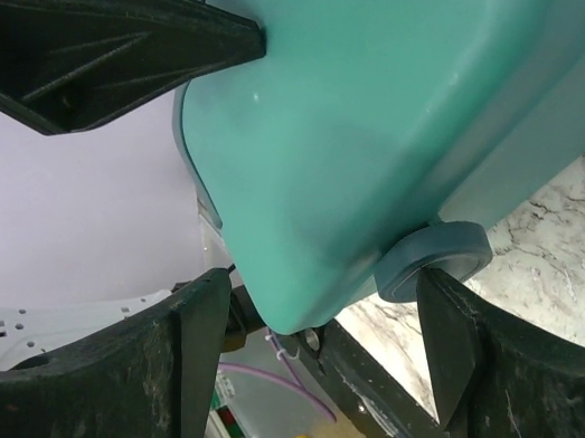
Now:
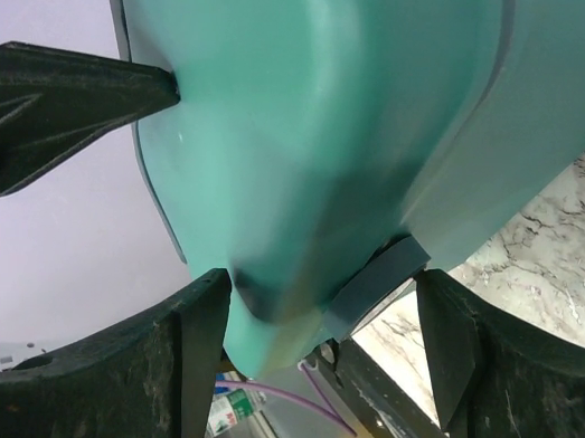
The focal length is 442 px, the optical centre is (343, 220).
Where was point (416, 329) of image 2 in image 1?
[411, 313]
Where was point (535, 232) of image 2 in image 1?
[540, 218]
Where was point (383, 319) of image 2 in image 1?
[378, 302]
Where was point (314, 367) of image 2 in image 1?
[295, 356]
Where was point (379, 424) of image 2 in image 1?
[361, 409]
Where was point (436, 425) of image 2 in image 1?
[422, 406]
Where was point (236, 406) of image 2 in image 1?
hidden
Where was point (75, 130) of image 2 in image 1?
[163, 77]
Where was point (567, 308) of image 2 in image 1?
[564, 287]
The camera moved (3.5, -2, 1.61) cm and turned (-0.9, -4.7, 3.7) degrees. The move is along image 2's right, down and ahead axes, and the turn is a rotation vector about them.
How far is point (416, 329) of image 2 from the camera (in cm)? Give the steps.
Same point in image 1: (411, 313)
Lens distortion: small
Without the rotation = (411, 313) rotated by (0.9, 4.7, -3.7) degrees = (454, 301)
Disparity in x = 454 − 416 = 38 px
Pixels from centre = 454 − 343 = 111 px
Depth = (focal length × move right − pixels from centre × move ahead) ÷ disparity = (442 × 3.5 − 111 × 1.61) ÷ 38 = (1547 − 178.71) ÷ 38 = 1368.29 ÷ 38 = 36.0 cm
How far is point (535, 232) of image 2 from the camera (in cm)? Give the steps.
Same point in image 1: (540, 218)
Lens distortion: small
Without the rotation = (540, 218) rotated by (0.9, 4.7, -3.7) degrees = (584, 196)
Disparity in x = 584 − 535 = 49 px
Pixels from centre = 584 − 343 = 241 px
Depth = (focal length × move right − pixels from centre × move ahead) ÷ disparity = (442 × 3.5 − 241 × 1.61) ÷ 49 = (1547 − 388.01) ÷ 49 = 1158.99 ÷ 49 = 23.7 cm
